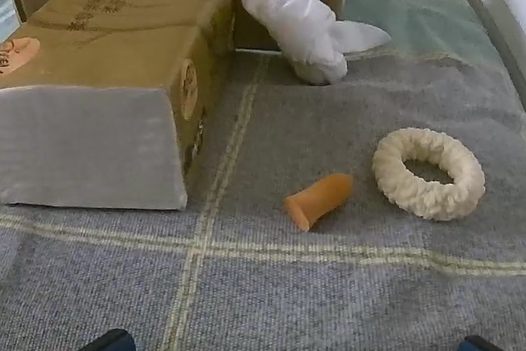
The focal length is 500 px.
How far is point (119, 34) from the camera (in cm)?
17.7
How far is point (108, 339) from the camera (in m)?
0.12
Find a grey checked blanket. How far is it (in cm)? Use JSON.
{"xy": [290, 348], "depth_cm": 15.5}
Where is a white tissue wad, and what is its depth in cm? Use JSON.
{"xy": [309, 32], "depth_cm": 23.4}
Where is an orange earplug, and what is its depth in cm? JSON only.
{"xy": [305, 207], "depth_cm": 18.1}
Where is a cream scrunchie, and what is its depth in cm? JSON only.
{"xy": [435, 201], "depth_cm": 18.1}
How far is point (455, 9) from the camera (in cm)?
35.1
